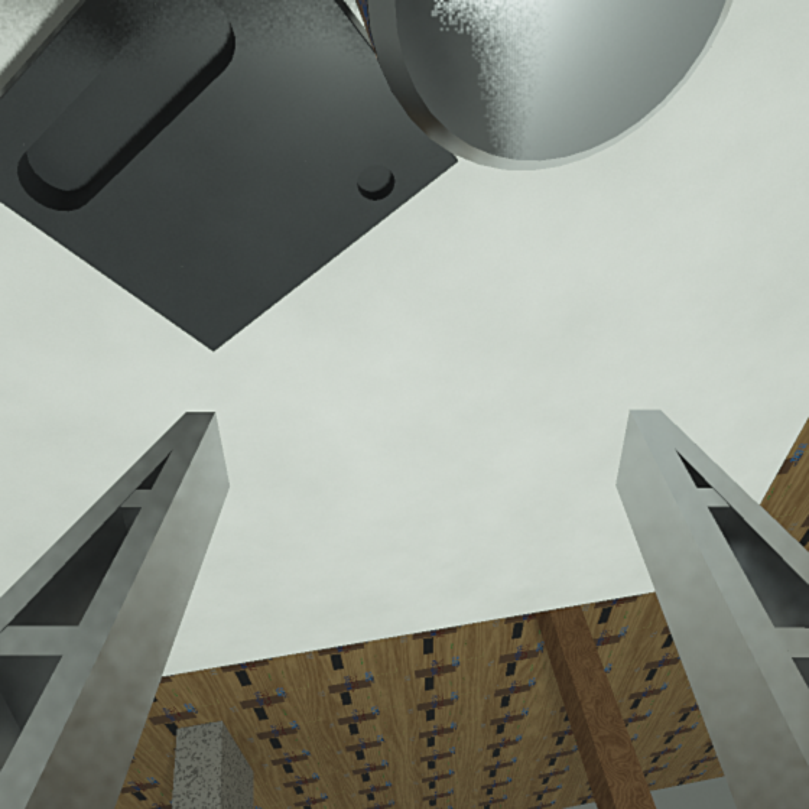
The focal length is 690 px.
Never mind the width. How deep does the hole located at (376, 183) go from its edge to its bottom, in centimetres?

0.7

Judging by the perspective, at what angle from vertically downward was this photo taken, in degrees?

46

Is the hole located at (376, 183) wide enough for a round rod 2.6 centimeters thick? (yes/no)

no

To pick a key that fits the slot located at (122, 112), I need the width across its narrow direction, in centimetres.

2.3

